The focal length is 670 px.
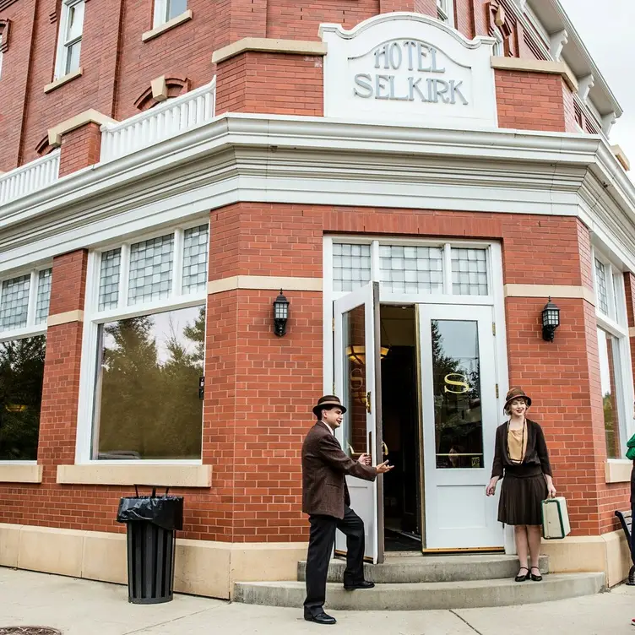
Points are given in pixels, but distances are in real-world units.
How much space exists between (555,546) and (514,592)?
3.09 ft

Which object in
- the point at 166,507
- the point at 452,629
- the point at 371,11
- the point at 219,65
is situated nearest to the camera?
the point at 452,629

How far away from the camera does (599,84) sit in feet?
56.7

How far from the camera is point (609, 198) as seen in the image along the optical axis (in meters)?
8.73

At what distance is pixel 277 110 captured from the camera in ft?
25.4

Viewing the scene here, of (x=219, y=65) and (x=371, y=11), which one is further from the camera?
(x=371, y=11)

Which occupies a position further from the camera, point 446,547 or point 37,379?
point 37,379

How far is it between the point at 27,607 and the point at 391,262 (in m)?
5.17

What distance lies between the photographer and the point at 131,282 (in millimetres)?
8633

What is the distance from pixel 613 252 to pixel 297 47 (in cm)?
506

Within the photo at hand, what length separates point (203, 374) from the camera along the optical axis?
25.0 ft

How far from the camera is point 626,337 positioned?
9875 mm

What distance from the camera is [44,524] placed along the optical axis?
27.9ft

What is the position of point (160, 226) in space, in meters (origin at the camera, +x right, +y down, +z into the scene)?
(-1.93, -1.12, 8.26)

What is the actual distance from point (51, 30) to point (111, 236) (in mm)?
7188

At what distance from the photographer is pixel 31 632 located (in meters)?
5.59

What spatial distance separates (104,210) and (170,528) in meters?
4.24

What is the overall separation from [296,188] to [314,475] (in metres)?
3.30

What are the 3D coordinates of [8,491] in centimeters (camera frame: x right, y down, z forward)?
(-418, 234, 906)

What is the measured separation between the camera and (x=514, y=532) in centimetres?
690

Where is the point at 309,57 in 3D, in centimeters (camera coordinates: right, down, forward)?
(-9, -306, 791)

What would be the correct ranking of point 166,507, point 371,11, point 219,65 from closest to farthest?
point 166,507, point 219,65, point 371,11

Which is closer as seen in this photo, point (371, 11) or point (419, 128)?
point (419, 128)
